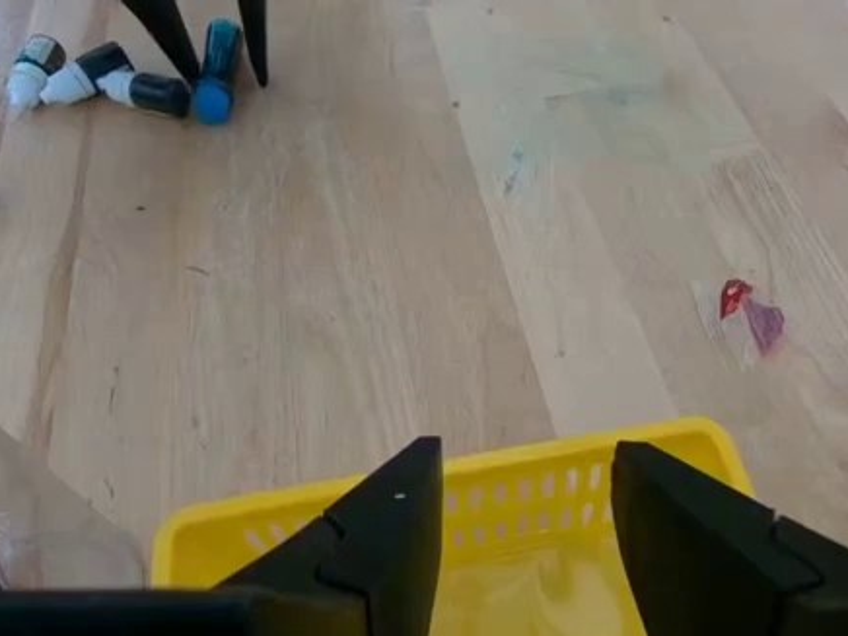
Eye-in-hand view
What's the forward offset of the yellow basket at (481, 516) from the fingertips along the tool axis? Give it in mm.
65 mm
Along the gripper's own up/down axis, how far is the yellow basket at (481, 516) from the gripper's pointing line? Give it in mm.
57 mm down
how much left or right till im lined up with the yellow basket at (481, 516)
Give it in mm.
6 mm to the left
